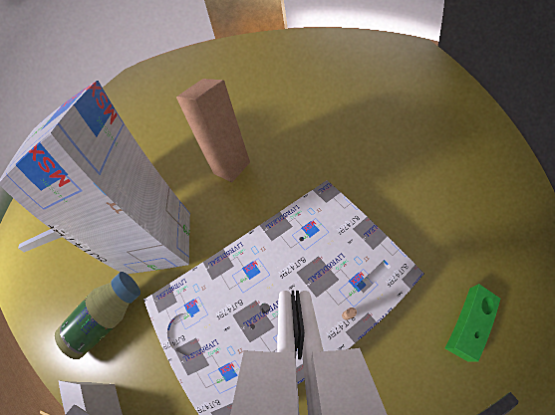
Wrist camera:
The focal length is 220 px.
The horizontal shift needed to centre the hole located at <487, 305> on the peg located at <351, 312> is 138 millimeters.
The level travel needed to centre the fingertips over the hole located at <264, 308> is 25 millimeters.
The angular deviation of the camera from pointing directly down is 34 degrees.
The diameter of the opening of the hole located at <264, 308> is 8 millimeters.
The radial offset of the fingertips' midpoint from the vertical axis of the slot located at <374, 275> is 64 millimeters.
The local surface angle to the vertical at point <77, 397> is 89 degrees.
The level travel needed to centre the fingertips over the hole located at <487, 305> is 173 millimeters.
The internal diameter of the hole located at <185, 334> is 36 millimeters.
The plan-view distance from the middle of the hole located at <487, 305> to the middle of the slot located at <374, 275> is 122 millimeters.
